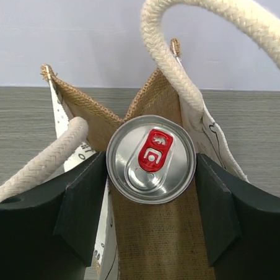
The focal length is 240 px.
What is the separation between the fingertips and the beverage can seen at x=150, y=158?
11 mm
